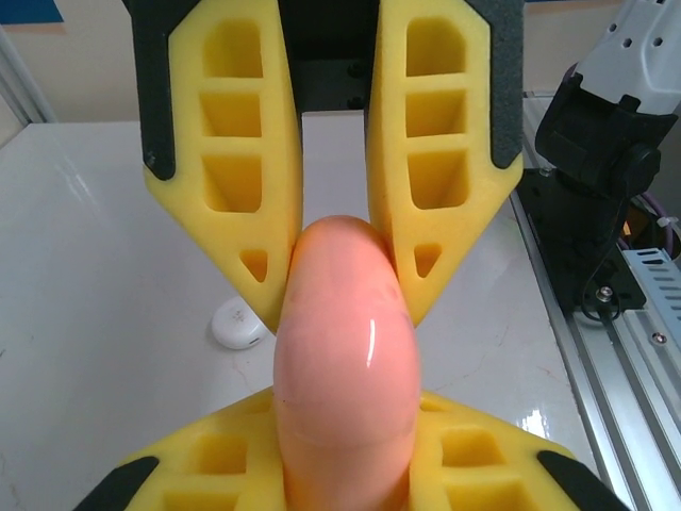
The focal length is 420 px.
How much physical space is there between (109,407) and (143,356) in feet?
0.153

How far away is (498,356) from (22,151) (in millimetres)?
690

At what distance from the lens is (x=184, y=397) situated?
0.327 meters

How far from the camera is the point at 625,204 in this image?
357 millimetres

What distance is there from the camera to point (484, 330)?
0.353 m

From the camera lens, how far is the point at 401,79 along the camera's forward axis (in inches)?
2.94

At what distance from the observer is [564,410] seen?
302 mm

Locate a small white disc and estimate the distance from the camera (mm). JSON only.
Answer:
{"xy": [239, 325], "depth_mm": 347}

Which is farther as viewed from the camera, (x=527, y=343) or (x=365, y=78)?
(x=527, y=343)

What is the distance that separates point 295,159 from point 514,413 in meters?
0.291

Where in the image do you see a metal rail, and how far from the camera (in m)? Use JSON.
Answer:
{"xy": [580, 373], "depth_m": 0.322}

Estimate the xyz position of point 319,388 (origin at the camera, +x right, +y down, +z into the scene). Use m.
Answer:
(-0.003, 0.017, 0.053)

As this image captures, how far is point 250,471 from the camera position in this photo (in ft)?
0.195

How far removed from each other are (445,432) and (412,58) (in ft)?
0.225

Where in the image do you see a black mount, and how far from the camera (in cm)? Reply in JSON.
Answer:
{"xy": [596, 192], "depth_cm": 34.1}

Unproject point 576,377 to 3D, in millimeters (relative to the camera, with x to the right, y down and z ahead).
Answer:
(181, 94, 320)

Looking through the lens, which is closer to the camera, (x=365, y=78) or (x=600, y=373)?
(x=365, y=78)

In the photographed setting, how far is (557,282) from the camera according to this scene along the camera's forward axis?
37.5 cm

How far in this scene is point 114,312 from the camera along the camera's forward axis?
0.390m

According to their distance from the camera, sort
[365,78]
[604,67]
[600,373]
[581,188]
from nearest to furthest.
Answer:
1. [365,78]
2. [604,67]
3. [600,373]
4. [581,188]
